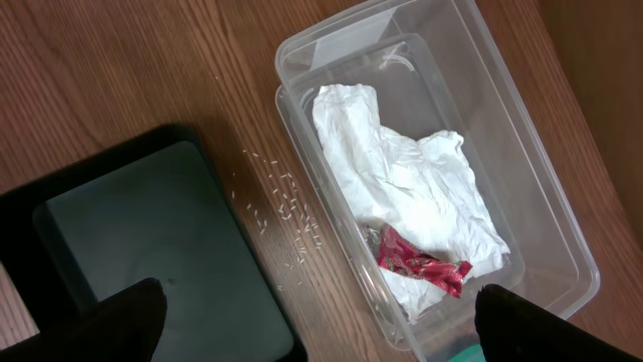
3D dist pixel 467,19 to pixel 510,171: 6.2 inches.
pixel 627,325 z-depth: 16.6 inches.
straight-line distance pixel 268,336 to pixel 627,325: 18.1 inches.
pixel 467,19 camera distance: 11.8 inches.
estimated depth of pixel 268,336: 13.4 inches.
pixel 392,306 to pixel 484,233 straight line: 6.1 inches.
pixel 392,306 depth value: 10.9 inches.
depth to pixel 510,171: 13.4 inches.
